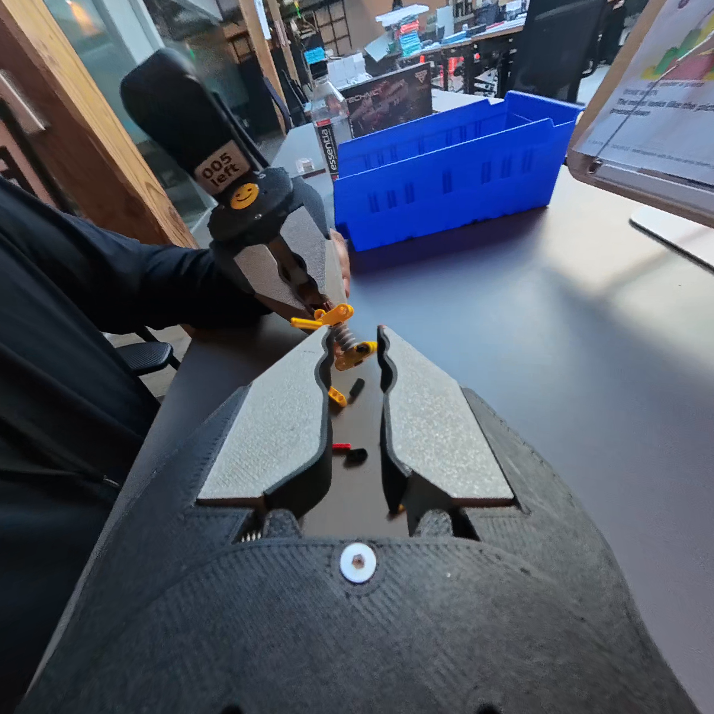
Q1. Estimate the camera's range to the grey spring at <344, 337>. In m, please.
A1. 0.161

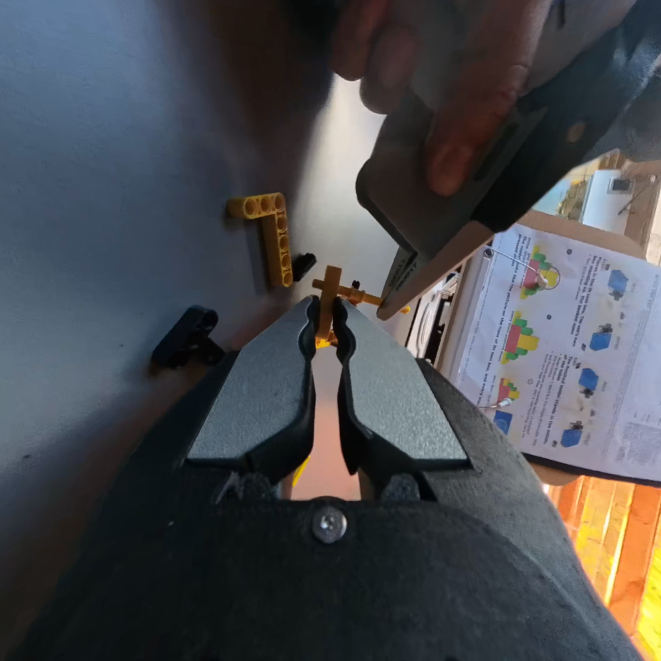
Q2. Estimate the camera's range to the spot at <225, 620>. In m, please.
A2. 0.040

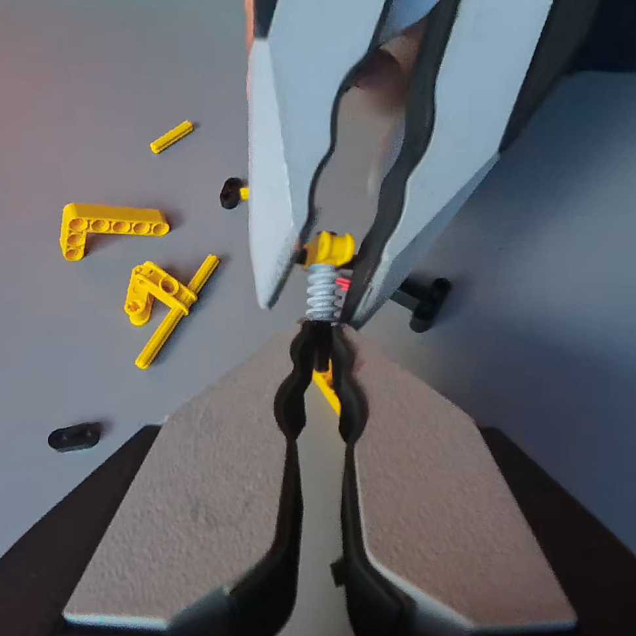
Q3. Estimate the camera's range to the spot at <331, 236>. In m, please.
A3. 0.147

